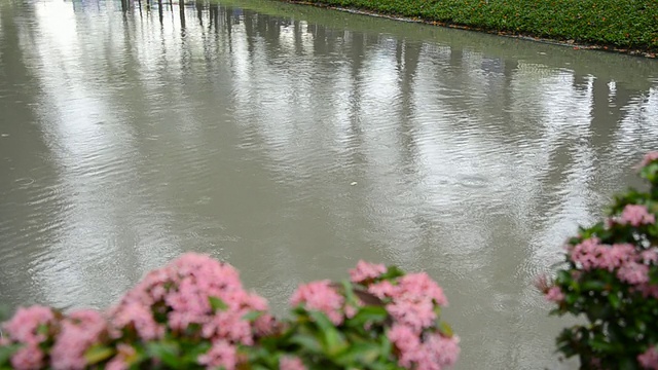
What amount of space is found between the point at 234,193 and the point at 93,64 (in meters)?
6.27

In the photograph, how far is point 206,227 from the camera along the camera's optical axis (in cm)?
452

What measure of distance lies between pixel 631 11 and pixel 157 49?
9.66 m

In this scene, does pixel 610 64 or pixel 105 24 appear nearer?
pixel 610 64

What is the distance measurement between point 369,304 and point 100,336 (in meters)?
0.74

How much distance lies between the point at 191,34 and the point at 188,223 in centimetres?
1024

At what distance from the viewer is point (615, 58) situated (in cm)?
1192

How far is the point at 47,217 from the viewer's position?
4652mm

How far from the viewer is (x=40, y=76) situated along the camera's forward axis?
9234 millimetres

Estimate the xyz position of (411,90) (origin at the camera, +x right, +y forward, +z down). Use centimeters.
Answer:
(120, 890, -136)

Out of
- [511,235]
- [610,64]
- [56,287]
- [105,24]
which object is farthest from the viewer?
[105,24]

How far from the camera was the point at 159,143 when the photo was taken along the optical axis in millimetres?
6309

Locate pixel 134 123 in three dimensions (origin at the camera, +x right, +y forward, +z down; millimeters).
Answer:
(-2206, 6949, -693)

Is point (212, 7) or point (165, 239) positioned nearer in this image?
point (165, 239)

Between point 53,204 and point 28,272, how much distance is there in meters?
1.08

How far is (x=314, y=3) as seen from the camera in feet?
67.2

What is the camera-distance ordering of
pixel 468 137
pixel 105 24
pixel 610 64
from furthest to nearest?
pixel 105 24
pixel 610 64
pixel 468 137

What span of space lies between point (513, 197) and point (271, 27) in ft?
37.8

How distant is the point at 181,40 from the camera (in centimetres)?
1298

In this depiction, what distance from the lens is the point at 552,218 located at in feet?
15.6

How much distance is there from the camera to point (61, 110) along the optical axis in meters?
7.43

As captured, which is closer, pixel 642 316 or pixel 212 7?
pixel 642 316

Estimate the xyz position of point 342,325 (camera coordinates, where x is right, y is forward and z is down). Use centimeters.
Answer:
(4, 164, 38)
